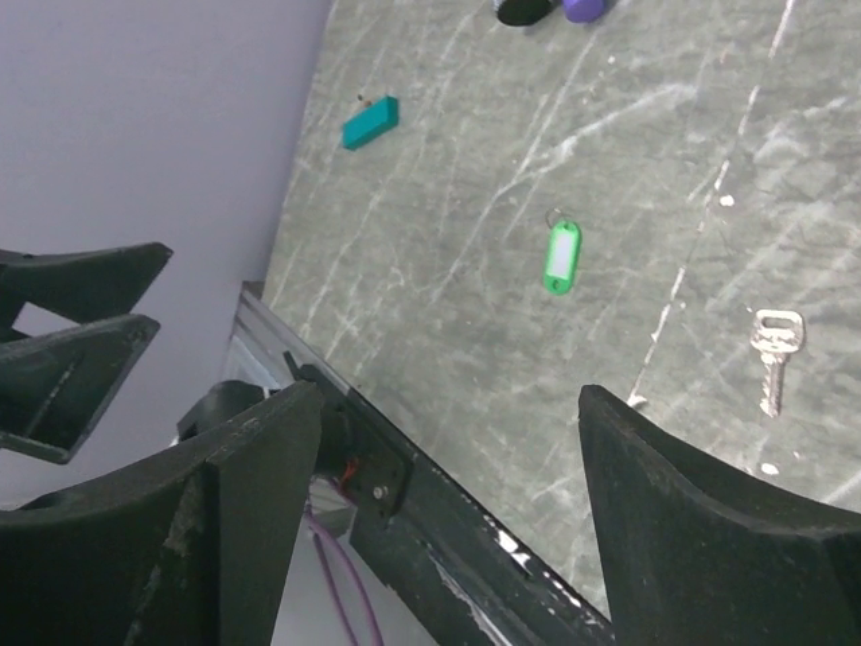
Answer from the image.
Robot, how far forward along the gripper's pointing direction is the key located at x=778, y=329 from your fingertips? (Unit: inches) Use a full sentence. Moving straight along its axis, the tool tip reaches the level of the key located at x=778, y=329 after 4.2 in.
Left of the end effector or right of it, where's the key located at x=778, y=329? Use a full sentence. Compared with the jaws, the key located at x=778, y=329 is off to the right.
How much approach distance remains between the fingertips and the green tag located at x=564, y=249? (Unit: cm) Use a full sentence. The gripper's remaining advance to be level with the green tag located at x=564, y=249 is 20.6 cm.
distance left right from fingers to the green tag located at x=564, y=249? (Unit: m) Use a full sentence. The side-to-side move that centers the gripper on the green tag located at x=564, y=249 is 0.068 m to the right.
